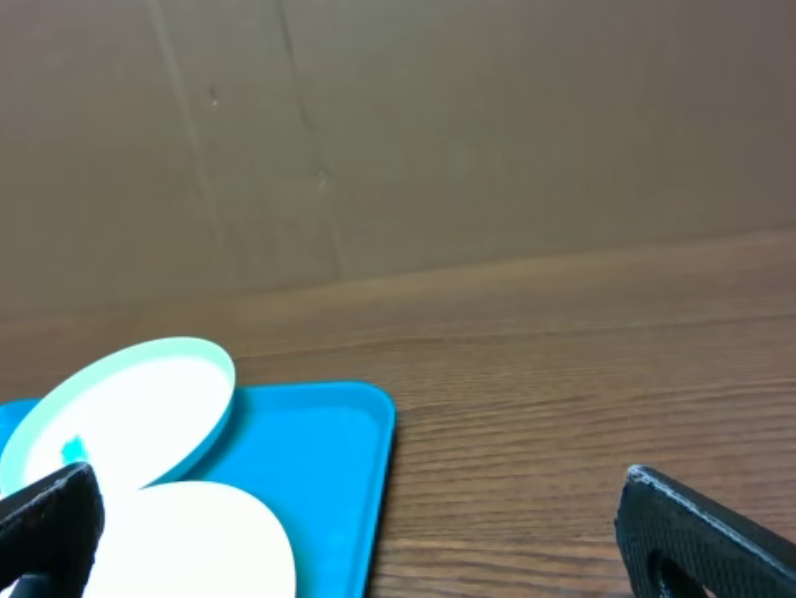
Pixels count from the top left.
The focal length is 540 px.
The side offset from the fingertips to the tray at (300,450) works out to 4 cm to the left.
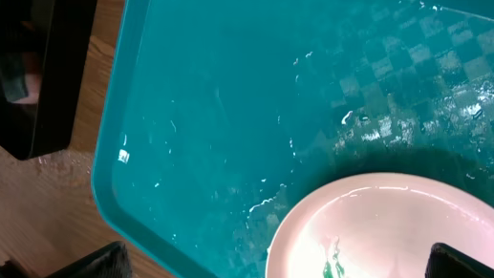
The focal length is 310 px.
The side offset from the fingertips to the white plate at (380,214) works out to 7 cm to the right.
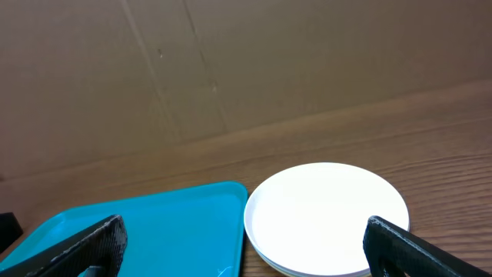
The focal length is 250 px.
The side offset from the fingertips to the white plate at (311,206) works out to 9 cm to the right.
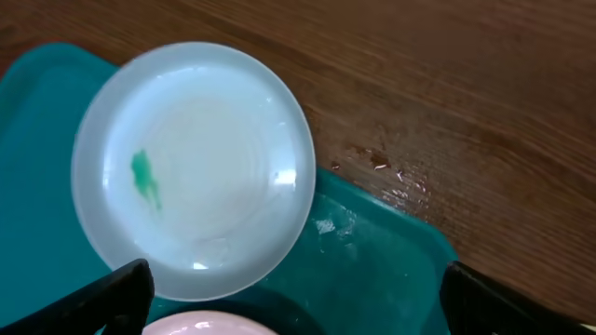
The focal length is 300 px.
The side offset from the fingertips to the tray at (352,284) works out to 4 cm to the right.
